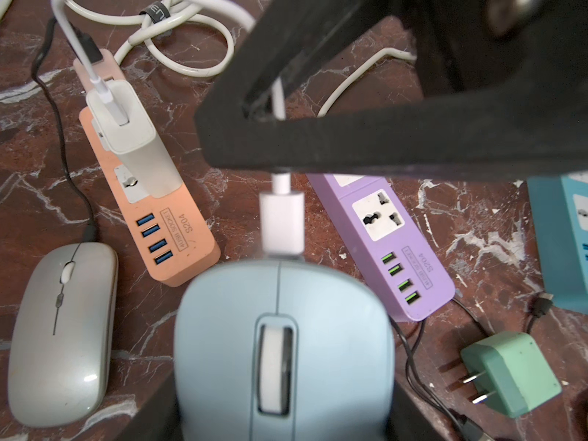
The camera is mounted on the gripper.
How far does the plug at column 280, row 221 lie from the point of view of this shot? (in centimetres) The depth is 6.7 cm.
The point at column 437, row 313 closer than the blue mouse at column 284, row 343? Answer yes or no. No.
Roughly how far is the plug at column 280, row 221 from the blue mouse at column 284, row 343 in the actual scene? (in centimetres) That's roughly 2.8 cm.
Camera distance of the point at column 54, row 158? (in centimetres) Close to 21.0 cm.
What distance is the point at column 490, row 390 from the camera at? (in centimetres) Depth: 19.1 cm.
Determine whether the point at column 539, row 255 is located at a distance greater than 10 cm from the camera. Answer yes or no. Yes.
